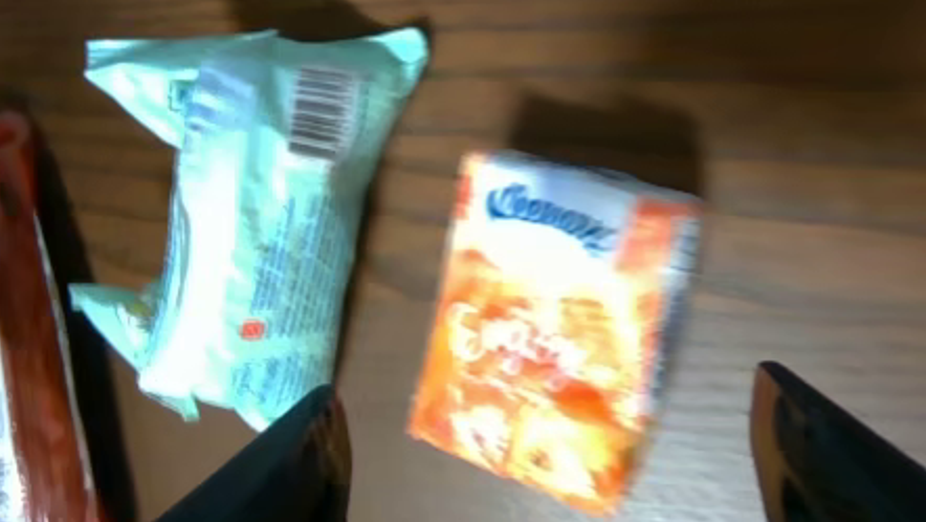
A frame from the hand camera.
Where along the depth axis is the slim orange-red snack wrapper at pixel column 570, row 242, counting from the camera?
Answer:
The depth is 147 millimeters.
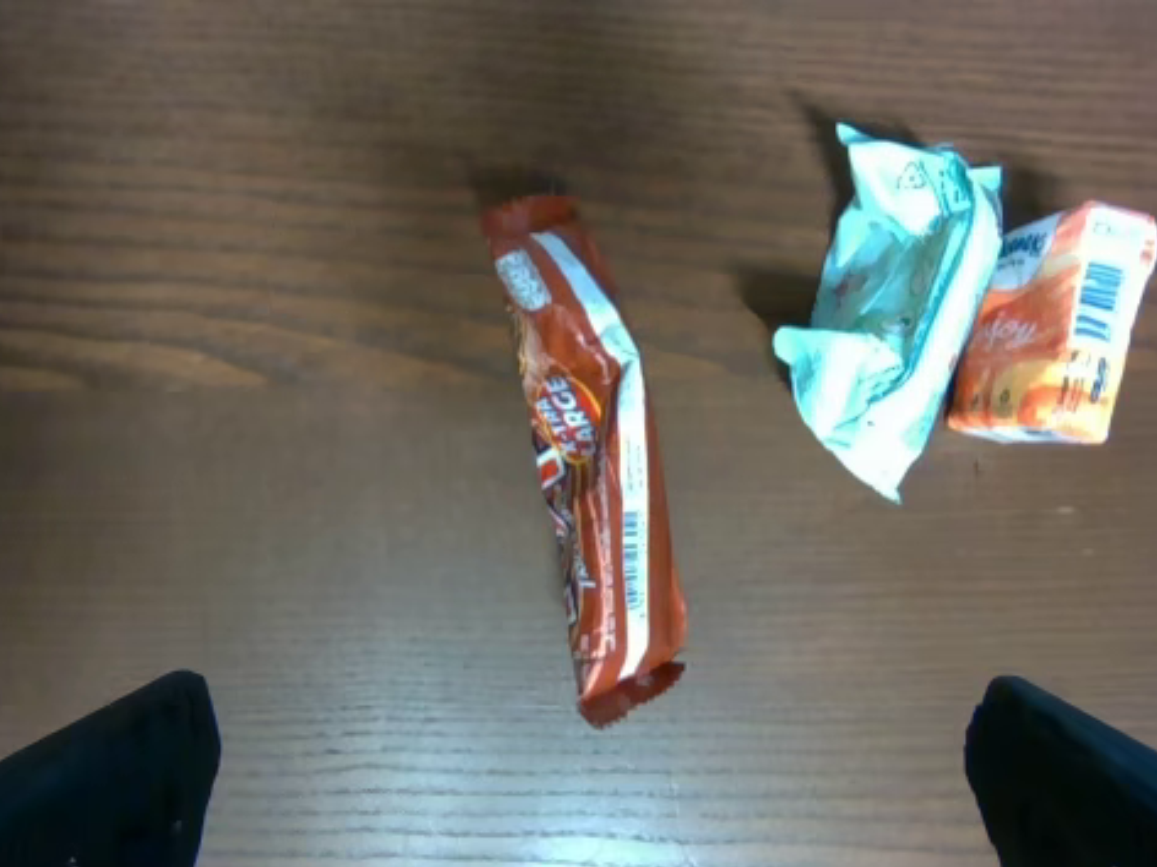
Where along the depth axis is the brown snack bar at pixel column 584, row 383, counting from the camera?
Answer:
The depth is 256 millimeters.
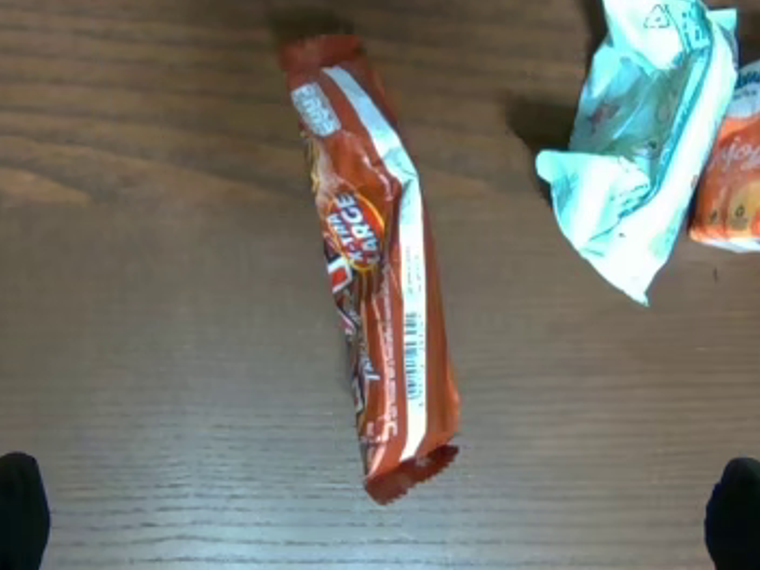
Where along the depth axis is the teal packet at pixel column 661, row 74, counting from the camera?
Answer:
The depth is 256 millimeters.
